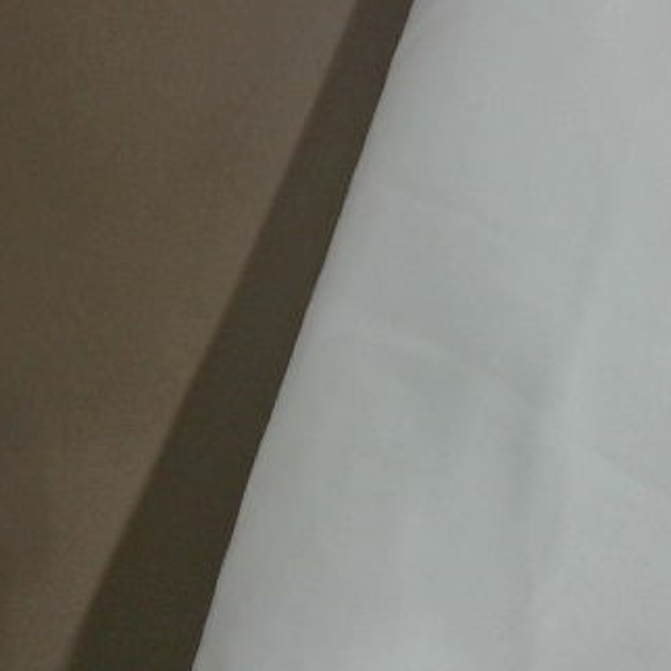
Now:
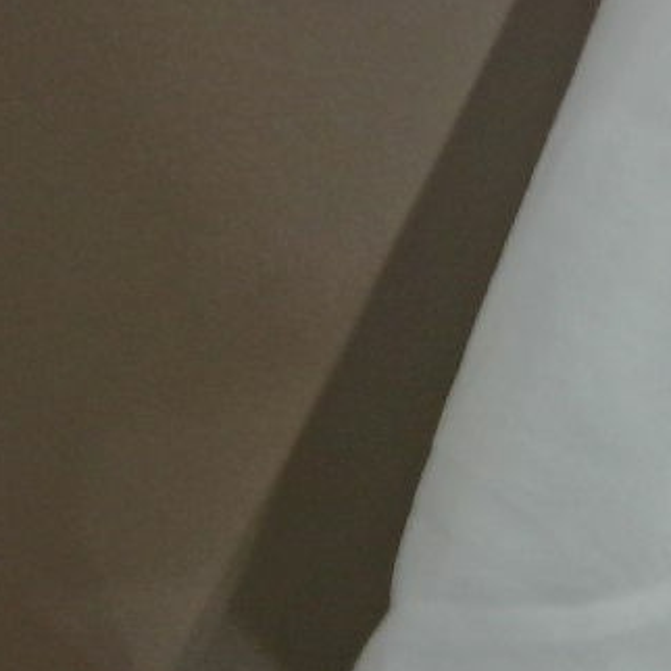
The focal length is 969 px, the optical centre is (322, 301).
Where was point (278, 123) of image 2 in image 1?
[81, 286]
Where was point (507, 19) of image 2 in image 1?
[284, 182]
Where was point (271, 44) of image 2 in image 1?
[72, 217]
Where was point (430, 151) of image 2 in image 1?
[221, 300]
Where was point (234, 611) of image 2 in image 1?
out of view
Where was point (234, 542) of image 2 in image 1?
[60, 657]
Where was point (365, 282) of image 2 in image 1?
[168, 419]
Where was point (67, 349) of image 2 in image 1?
out of view
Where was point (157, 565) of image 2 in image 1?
out of view
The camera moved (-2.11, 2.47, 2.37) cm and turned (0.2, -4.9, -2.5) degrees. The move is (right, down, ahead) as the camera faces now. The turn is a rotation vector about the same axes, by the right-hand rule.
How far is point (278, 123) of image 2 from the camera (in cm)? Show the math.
Match in image 1: (81, 286)
Lens distortion: small
Without the rotation = (81, 286) rotated by (-0.2, 4.9, 2.5) degrees = (168, 281)
Shift in y = 281 - 123 = 158 px
Pixels from centre = 281 - 301 = -20 px
Depth = (focal length * move down - pixels from centre * move ahead) / shift = (969 * 2.47 - (-20) * 2.37) / 158 = (2393.43 - (-47.4)) / 158 = 2440.83 / 158 = 15.4 cm
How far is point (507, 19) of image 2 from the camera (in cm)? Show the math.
Match in image 1: (284, 182)
Lens distortion: small
Without the rotation = (284, 182) rotated by (-0.2, 4.9, 2.5) degrees = (372, 186)
Shift in y = 186 - 19 = 167 px
Pixels from centre = 186 - 301 = -115 px
Depth = (focal length * move down - pixels from centre * move ahead) / shift = (969 * 2.47 - (-115) * 2.37) / 167 = (2393.43 - (-272.55)) / 167 = 2665.98 / 167 = 16.0 cm
